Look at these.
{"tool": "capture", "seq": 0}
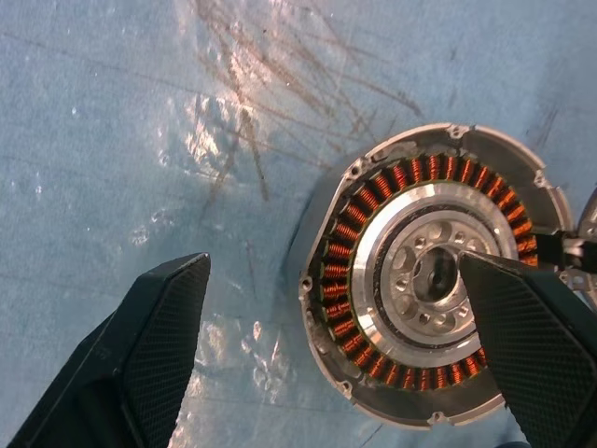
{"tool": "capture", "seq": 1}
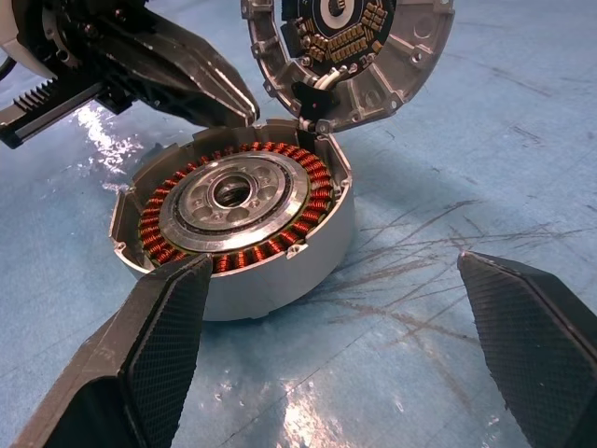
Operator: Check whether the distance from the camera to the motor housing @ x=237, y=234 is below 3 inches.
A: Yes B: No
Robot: B
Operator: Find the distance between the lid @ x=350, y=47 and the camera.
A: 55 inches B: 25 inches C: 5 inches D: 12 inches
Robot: C
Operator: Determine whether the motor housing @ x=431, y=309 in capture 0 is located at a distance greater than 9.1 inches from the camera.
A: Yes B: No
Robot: B
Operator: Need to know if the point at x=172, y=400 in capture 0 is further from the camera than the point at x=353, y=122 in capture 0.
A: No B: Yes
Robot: A
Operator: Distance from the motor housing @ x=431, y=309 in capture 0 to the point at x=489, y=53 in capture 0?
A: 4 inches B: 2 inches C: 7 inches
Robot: A
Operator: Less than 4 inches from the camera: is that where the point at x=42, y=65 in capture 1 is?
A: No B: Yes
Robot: A
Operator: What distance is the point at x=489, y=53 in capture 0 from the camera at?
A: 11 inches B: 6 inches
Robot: B
